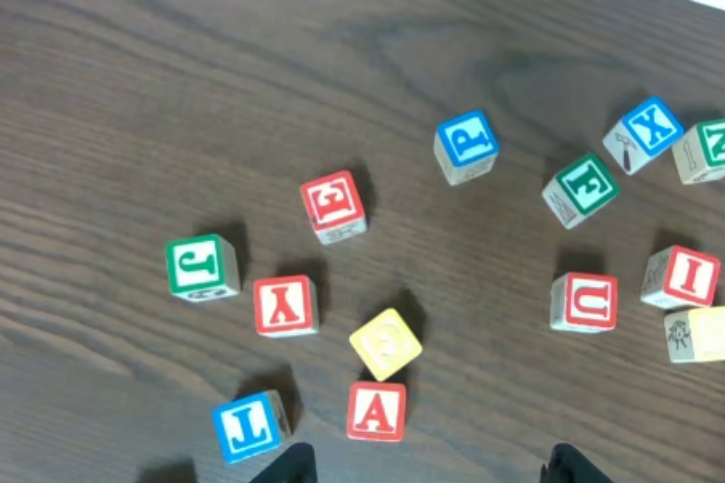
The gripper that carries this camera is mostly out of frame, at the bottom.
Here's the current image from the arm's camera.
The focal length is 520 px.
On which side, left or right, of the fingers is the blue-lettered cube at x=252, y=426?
left
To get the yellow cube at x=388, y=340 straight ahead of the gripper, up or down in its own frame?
down
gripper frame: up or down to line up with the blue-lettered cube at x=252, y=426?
down
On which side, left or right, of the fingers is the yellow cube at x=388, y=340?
left
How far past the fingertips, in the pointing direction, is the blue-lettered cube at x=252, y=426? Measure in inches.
~5.7in
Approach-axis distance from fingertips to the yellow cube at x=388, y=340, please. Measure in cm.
~17.4cm
